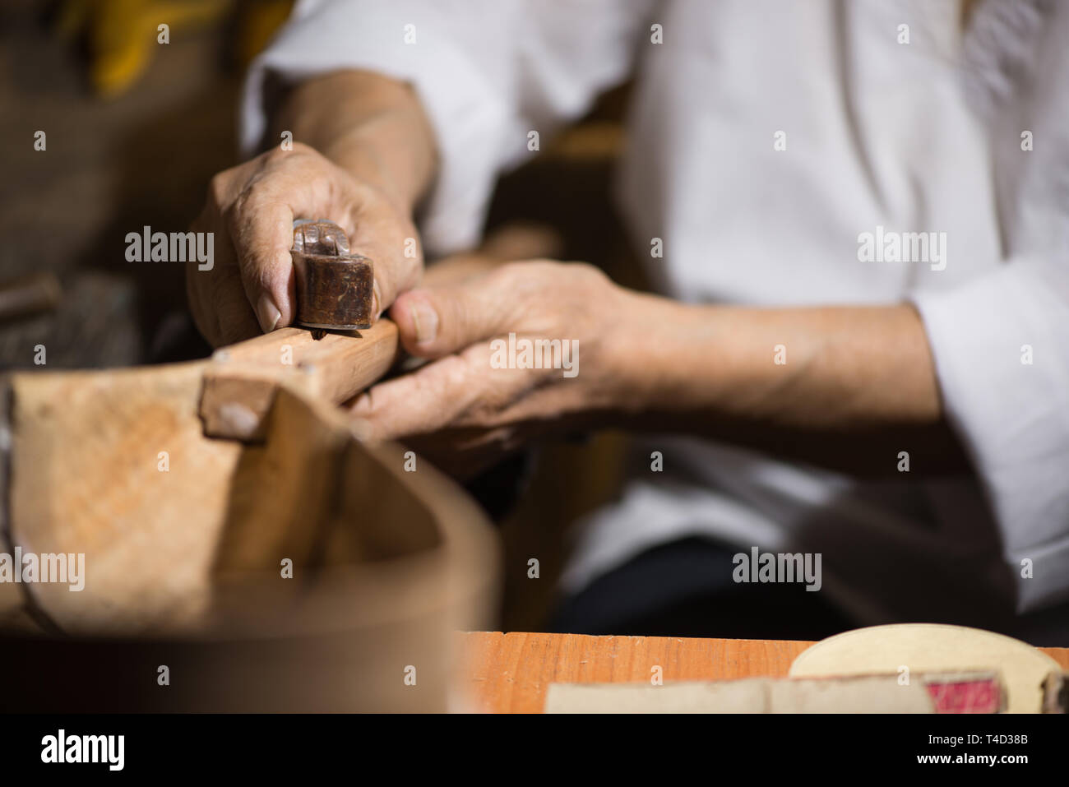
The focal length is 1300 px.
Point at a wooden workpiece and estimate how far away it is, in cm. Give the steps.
Position in the image: (289, 369)
Edges: (200, 403), (396, 339)
Size in pixels = √((396 − 200)² + (403 − 339)²) = 206 px
Real size ≈ 11.0 cm
Distance = focal length × real size / size in pixels = 1300 × 11.0 / 206 = 69.4 cm
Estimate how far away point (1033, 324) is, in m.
0.93
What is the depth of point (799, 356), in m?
0.98
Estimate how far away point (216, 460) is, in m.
0.66
